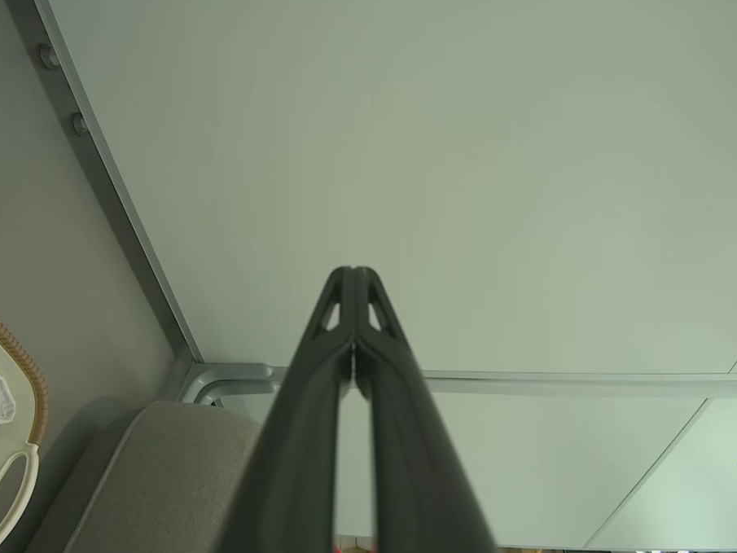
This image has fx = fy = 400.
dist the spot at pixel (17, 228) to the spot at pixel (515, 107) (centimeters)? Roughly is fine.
69 centimeters
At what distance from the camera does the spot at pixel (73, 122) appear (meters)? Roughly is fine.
0.59 meters
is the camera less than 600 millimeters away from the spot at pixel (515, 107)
yes
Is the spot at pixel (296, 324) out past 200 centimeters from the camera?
no
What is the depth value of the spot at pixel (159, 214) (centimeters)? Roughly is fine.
65 centimeters
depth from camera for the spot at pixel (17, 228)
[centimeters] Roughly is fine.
50 centimeters
